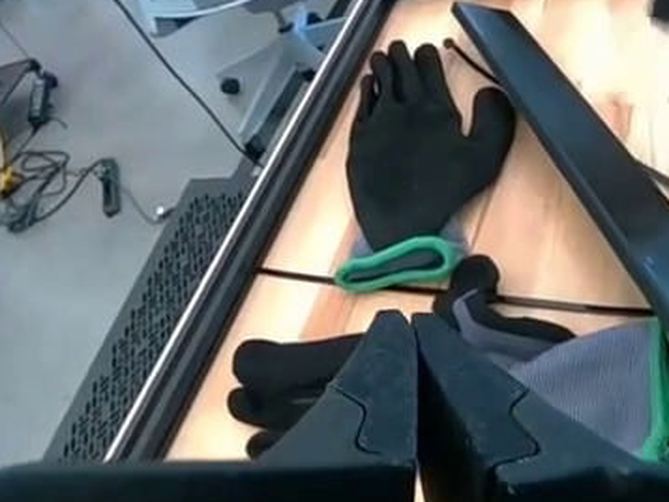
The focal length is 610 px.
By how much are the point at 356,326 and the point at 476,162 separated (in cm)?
13.4

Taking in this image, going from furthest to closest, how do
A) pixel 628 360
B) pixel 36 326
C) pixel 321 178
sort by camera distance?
1. pixel 36 326
2. pixel 321 178
3. pixel 628 360

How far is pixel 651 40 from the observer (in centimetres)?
41.0

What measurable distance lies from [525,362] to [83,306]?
68.33 inches

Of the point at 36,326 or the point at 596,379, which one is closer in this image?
the point at 596,379

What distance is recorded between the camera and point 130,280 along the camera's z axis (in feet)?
5.907

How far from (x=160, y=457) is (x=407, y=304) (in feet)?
0.554

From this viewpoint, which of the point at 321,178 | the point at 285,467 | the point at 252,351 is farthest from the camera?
the point at 321,178

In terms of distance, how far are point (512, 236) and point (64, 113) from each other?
2.628 m

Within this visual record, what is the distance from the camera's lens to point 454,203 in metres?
0.376

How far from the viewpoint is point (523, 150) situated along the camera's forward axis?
0.394 metres

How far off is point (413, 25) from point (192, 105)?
6.135ft

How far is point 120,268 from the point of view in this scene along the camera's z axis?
1853mm

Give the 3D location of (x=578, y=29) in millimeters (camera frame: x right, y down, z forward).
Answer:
(184, -167, 445)

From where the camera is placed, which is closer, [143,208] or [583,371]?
[583,371]

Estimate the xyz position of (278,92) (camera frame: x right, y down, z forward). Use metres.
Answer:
(-0.182, -0.516, 1.980)

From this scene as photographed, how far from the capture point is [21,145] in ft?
8.369

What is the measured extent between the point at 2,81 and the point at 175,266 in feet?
7.595

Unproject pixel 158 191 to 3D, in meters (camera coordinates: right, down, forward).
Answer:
(-0.576, -0.194, 2.016)

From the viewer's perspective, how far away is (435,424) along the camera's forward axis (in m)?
0.081

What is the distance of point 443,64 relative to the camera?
1.568 feet

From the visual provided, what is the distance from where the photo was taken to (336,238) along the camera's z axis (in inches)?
16.14

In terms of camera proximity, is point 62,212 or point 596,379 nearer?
point 596,379
